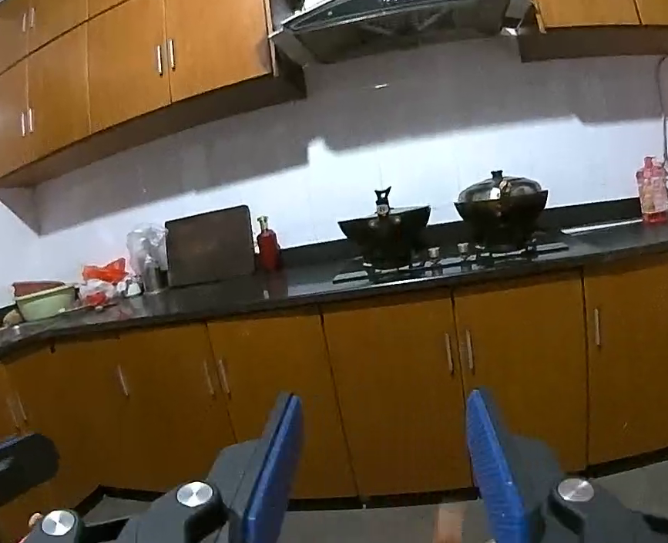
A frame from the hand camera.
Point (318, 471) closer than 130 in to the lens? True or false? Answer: true
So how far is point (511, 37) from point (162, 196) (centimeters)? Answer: around 166.6 cm
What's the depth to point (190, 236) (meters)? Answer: around 2.010 m
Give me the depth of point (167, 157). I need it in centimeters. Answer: around 206.1 cm
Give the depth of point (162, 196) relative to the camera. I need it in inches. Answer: around 82.1 in
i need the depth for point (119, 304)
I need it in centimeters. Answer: around 191.9 cm
